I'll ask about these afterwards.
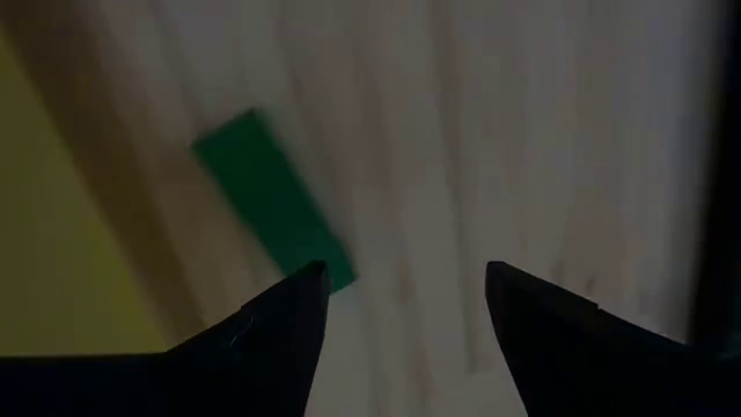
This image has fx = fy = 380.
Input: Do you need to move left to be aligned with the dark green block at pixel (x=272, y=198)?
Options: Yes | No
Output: Yes
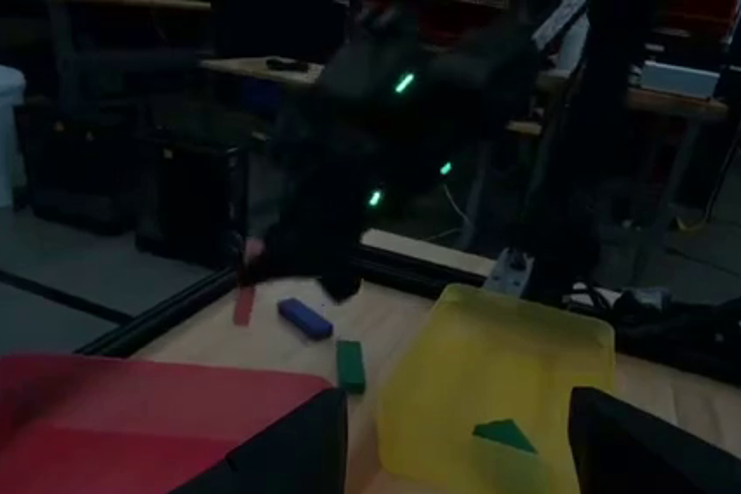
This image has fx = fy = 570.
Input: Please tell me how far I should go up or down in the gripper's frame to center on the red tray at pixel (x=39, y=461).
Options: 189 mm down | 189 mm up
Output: 189 mm down
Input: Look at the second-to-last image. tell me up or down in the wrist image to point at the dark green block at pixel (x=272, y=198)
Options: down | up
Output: up
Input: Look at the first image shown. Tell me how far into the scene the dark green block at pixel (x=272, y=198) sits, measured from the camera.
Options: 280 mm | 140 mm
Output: 140 mm
